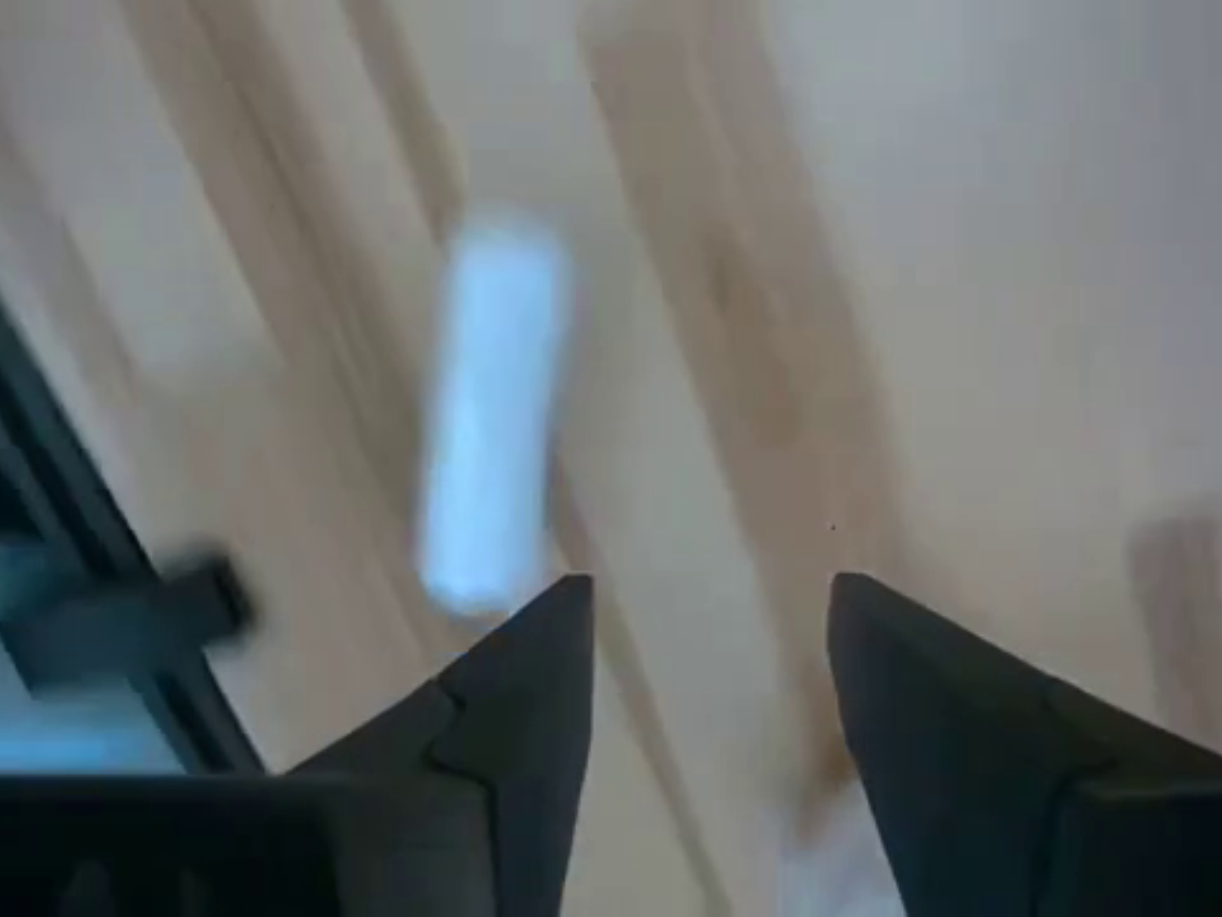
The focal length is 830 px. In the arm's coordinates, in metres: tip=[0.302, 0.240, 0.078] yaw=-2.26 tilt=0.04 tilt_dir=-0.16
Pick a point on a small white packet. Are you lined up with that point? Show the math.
Small white packet: at (492, 413)
Spot straight below the gripper: (689, 414)
Gap right in the picture ≈ -0.043 m
Gap up in the picture ≈ 0.006 m
Picture right, in the arm's axes = (cos(yaw), sin(yaw)) = (cos(-2.26), sin(-2.26)) = (-0.636, -0.772)
Picture up, in the arm's axes = (-sin(yaw), cos(yaw)) = (0.772, -0.636)
Move = gap right · picture right + gap up · picture up = -0.043 · (-0.636, -0.772) + 0.006 · (0.772, -0.636) = (0.032, 0.029) m
New position = tip + move = (0.302, 0.240) + (0.032, 0.029) = (0.334, 0.269) m
Distance to move = √(0.032² + 0.029²) = 0.043 m
Lined up (within 0.02 m)? 0.043 ≥ 0.02, so no
